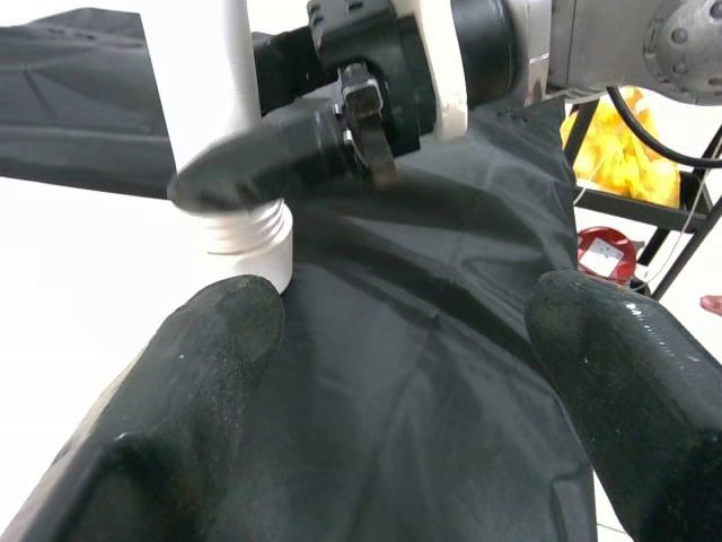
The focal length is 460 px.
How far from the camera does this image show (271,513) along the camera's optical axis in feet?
0.530

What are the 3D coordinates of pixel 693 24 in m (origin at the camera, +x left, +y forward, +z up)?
(-0.099, 0.136, 0.073)

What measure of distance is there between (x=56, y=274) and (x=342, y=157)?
0.554 ft

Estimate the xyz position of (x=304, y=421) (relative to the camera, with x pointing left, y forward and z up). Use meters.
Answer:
(0.025, 0.188, -0.063)

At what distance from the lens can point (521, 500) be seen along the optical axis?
17.1 centimetres

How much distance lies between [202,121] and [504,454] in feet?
0.574

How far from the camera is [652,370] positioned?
0.062 meters

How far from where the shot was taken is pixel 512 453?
0.184m

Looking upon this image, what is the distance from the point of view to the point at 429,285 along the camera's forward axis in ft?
0.830

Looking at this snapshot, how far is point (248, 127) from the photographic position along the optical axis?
17.4 cm

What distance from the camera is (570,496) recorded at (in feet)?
0.575

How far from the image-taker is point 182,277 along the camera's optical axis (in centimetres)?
22.8

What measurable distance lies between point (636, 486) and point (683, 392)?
1.8 centimetres

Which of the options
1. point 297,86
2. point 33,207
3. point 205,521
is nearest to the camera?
point 205,521

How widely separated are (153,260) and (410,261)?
13.8 cm

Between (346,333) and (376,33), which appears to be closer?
(376,33)

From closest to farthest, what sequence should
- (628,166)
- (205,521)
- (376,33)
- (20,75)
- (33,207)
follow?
(205,521) → (376,33) → (33,207) → (20,75) → (628,166)

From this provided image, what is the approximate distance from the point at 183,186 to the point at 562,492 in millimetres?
184

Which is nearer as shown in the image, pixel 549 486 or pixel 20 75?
pixel 549 486

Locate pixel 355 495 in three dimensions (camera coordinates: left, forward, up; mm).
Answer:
(3, 168, -84)

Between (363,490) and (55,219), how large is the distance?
0.225 meters

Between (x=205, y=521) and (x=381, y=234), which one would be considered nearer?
(x=205, y=521)

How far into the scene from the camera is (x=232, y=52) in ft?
0.521
